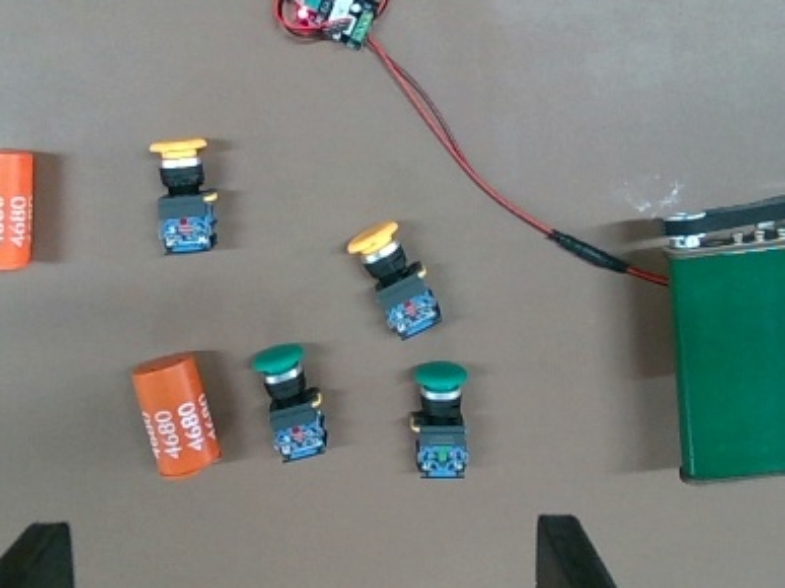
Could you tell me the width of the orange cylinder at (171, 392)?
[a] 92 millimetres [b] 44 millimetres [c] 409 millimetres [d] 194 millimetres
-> [b] 44 millimetres
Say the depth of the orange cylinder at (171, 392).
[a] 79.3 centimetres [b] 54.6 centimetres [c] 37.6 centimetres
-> [b] 54.6 centimetres
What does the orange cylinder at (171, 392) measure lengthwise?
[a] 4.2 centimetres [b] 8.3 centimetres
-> [b] 8.3 centimetres
